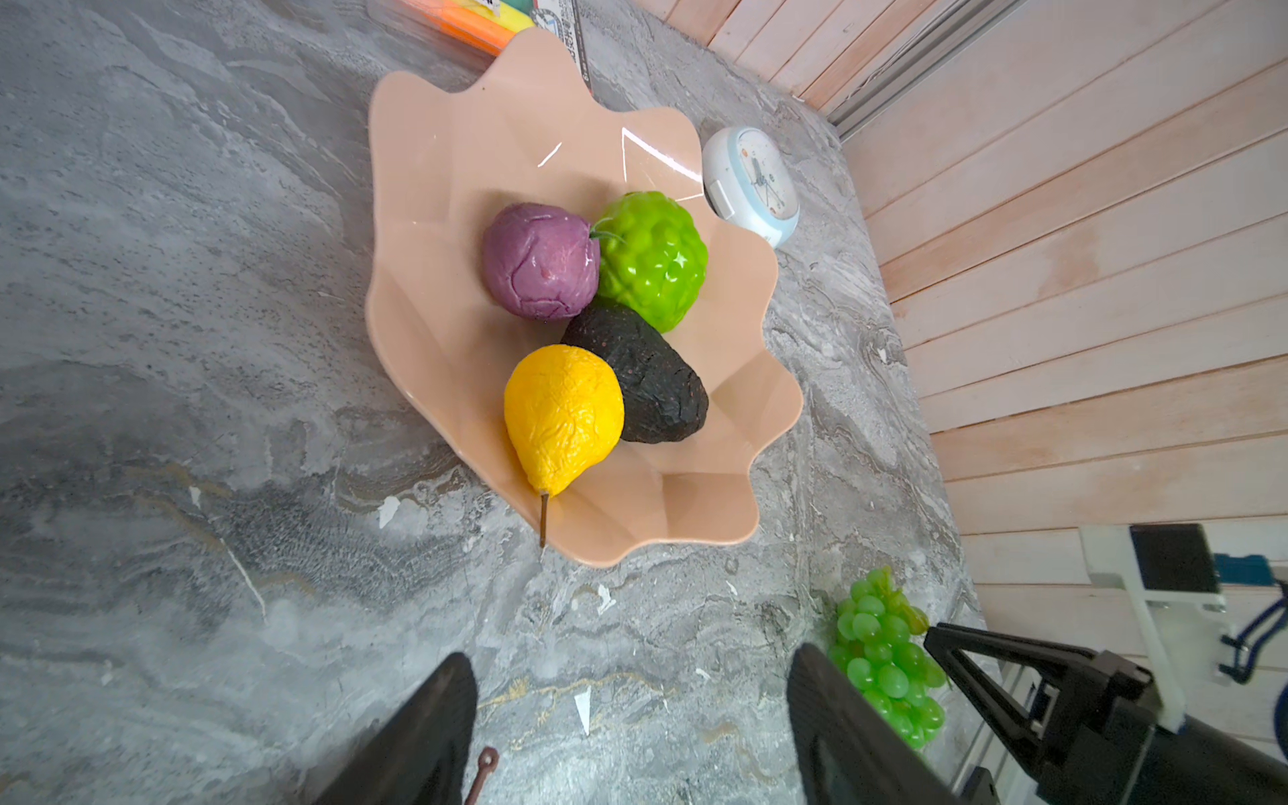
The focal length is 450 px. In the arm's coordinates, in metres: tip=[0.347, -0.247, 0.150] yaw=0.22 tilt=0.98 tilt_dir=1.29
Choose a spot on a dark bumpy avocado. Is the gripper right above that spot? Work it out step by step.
Dark bumpy avocado: at (664, 395)
Where the gripper would land: (444, 636)
Gap right in the picture: about 0.079 m
Gap up in the picture: about 0.104 m
Picture right, in the arm's axes = (cos(yaw), sin(yaw)) = (cos(0.22), sin(0.22)) = (0.976, 0.218)
Picture up, in the arm's axes = (-sin(yaw), cos(yaw)) = (-0.218, 0.976)
Move = gap right * picture right + gap up * picture up = 0.079 * (0.976, 0.218) + 0.104 * (-0.218, 0.976) = (0.054, 0.119) m
Goal = tip + move = (0.347, -0.247) + (0.054, 0.119) = (0.401, -0.128) m
Distance to move = sqrt(0.054^2 + 0.119^2) = 0.131 m
Lined up (within 0.02 m)? 0.131 >= 0.02, so no
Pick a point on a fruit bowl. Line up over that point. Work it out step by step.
Fruit bowl: at (490, 146)
Where the gripper would land: (444, 636)
Gap right in the picture: about -0.019 m (measured parallel to the ground, though from here the point appears right of the landing spot)
Gap up in the picture: about 0.210 m
Picture right, in the arm's axes = (cos(yaw), sin(yaw)) = (cos(0.22), sin(0.22)) = (0.976, 0.218)
Picture up, in the arm's axes = (-sin(yaw), cos(yaw)) = (-0.218, 0.976)
Move = gap right * picture right + gap up * picture up = -0.019 * (0.976, 0.218) + 0.210 * (-0.218, 0.976) = (-0.064, 0.201) m
Goal = tip + move = (0.347, -0.247) + (-0.064, 0.201) = (0.283, -0.046) m
Distance to move = sqrt((-0.064)^2 + 0.201^2) = 0.211 m
Lined up before the move (within 0.02 m)? 0.211 >= 0.02, so no
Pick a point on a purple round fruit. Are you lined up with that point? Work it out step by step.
Purple round fruit: at (539, 247)
Where the gripper would land: (444, 636)
Gap right in the picture: about 0.003 m
Gap up in the picture: about 0.152 m
Picture right, in the arm's axes = (cos(yaw), sin(yaw)) = (cos(0.22), sin(0.22)) = (0.976, 0.218)
Picture up, in the arm's axes = (-sin(yaw), cos(yaw)) = (-0.218, 0.976)
Move = gap right * picture right + gap up * picture up = 0.003 * (0.976, 0.218) + 0.152 * (-0.218, 0.976) = (-0.030, 0.149) m
Goal = tip + move = (0.347, -0.247) + (-0.030, 0.149) = (0.317, -0.098) m
Distance to move = sqrt((-0.030)^2 + 0.149^2) = 0.152 m
Lined up (within 0.02 m)? 0.152 >= 0.02, so no
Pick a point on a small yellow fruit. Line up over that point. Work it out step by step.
Small yellow fruit: at (565, 414)
Where the gripper would land: (444, 636)
Gap right in the picture: about 0.016 m
Gap up in the picture: about 0.076 m
Picture right, in the arm's axes = (cos(yaw), sin(yaw)) = (cos(0.22), sin(0.22)) = (0.976, 0.218)
Picture up, in the arm's axes = (-sin(yaw), cos(yaw)) = (-0.218, 0.976)
Move = gap right * picture right + gap up * picture up = 0.016 * (0.976, 0.218) + 0.076 * (-0.218, 0.976) = (-0.001, 0.078) m
Goal = tip + move = (0.347, -0.247) + (-0.001, 0.078) = (0.346, -0.169) m
Distance to move = sqrt((-0.001)^2 + 0.078^2) = 0.078 m
Lined up before the move (within 0.02 m)? 0.078 >= 0.02, so no
